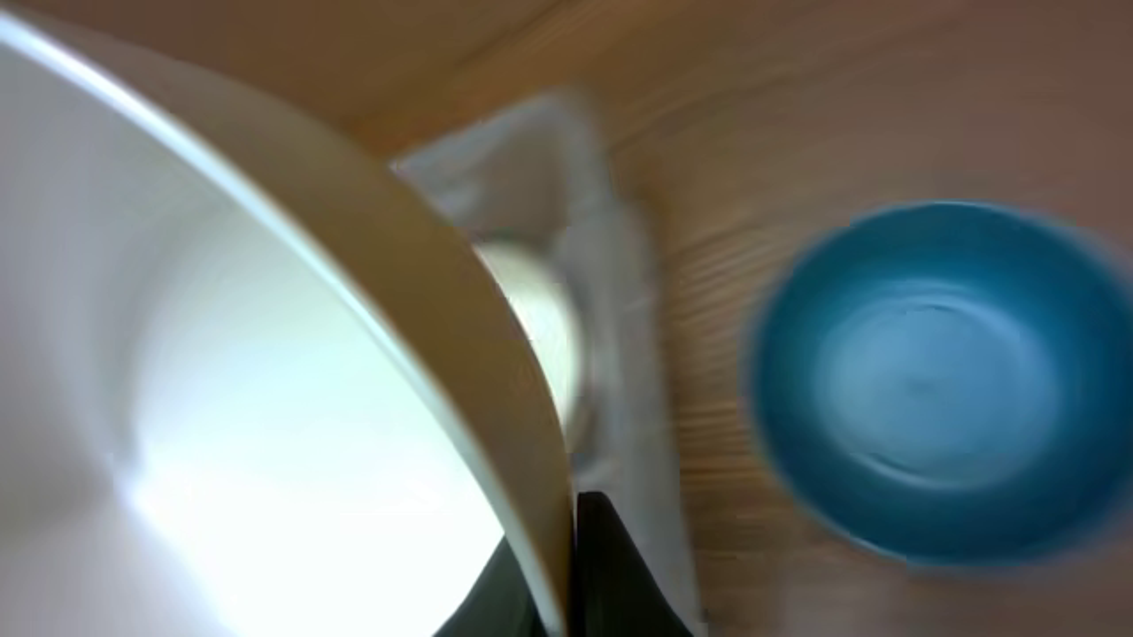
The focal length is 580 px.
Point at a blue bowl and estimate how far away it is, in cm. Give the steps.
Pixel: (942, 353)
Endpoints: (940, 202), (940, 563)
Apparent size = 563 - 202 = 361 px
Physical size: about 17.7 cm
Depth = focal length * physical size / apparent size = 580 * 17.7 / 361 = 28.4 cm
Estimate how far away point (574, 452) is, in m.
0.410
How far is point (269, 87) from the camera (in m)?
0.574
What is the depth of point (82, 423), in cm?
13.6
